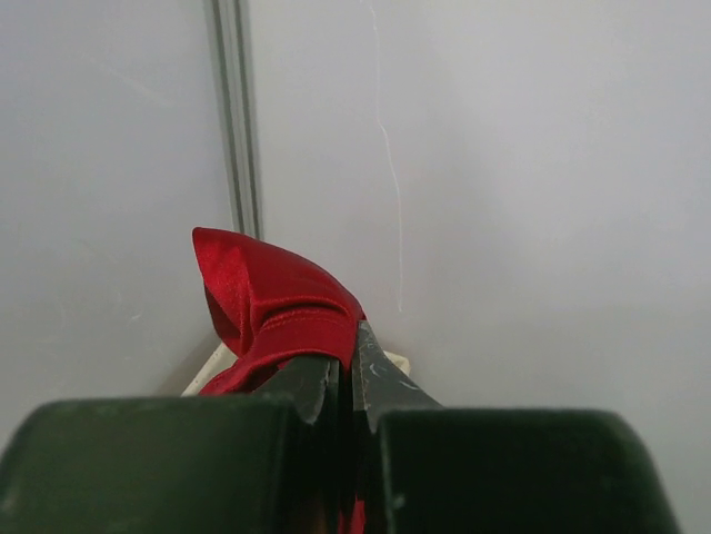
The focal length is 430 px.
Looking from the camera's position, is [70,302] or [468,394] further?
[468,394]

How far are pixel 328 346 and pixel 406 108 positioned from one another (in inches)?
14.31

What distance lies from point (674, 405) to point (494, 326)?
21.2 centimetres

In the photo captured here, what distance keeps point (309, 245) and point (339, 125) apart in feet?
0.604

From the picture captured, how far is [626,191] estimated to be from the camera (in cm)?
37.8

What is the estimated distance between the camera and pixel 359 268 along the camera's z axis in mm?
578

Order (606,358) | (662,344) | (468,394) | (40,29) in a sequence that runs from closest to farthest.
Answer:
(40,29)
(662,344)
(606,358)
(468,394)

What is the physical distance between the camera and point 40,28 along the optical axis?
0.998 feet

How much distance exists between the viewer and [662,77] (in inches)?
12.70

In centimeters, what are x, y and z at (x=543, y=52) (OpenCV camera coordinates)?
(15.1, -17.6, 34.6)

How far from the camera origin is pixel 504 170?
0.414 metres

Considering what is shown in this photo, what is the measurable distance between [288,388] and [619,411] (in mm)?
572

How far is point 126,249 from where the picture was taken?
0.444 m

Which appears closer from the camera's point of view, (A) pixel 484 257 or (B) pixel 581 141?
(B) pixel 581 141

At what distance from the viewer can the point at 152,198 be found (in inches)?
17.72

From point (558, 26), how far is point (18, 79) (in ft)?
1.315

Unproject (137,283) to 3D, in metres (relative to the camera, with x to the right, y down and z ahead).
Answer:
(-0.242, 0.013, 0.474)

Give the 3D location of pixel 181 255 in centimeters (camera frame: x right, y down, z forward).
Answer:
(-21.2, -1.9, 52.1)

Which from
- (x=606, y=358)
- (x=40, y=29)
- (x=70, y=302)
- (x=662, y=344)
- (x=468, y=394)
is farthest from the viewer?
(x=468, y=394)

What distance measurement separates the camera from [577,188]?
395mm

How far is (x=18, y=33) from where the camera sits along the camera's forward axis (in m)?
0.294

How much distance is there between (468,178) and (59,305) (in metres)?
0.410

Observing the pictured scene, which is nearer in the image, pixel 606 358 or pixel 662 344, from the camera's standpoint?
pixel 662 344
